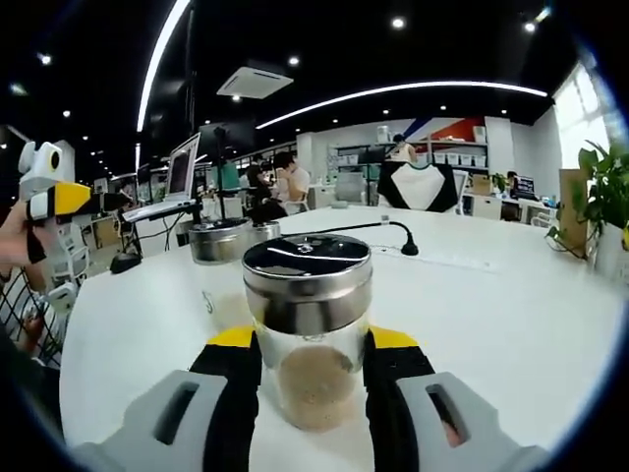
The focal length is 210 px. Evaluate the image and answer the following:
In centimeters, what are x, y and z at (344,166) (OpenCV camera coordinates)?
(89.5, -191.9, 556.8)

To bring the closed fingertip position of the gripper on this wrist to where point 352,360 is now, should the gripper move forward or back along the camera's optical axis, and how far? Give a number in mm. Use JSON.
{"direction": "back", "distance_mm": 49}

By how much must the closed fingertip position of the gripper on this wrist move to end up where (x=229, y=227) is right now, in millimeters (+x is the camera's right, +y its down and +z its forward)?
(-70, -61, 10)

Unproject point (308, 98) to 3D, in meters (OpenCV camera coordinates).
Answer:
(-0.099, -2.991, 3.854)

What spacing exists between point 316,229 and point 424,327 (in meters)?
0.468

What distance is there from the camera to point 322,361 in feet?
0.237

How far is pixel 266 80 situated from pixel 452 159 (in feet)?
13.048

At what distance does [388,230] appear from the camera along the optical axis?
1.857 ft

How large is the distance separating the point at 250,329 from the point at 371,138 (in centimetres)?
579.1

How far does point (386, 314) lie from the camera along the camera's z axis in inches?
8.42

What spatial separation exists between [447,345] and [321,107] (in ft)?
18.856

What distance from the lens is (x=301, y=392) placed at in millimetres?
77

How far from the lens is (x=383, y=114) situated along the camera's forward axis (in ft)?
14.654

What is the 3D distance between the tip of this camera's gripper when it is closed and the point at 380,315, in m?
0.115

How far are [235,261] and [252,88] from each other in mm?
3470

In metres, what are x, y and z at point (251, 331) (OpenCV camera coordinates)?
(-0.031, 0.049, 0.093)

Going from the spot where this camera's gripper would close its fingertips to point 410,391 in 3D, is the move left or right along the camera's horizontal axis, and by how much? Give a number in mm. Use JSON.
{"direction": "right", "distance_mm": 18}

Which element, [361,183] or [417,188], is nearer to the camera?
[417,188]

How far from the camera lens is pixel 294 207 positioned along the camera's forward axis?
2.226 meters

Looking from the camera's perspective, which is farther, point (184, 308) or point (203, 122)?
point (203, 122)

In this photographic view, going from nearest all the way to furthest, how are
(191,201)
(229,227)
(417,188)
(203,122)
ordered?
(229,227)
(191,201)
(417,188)
(203,122)

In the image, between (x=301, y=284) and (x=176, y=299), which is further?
(x=176, y=299)

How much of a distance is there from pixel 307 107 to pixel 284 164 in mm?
2767

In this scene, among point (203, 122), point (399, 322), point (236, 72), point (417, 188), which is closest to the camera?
point (399, 322)

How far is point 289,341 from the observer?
7.1 cm

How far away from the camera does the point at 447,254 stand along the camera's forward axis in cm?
36.0

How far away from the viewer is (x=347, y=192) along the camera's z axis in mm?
3405
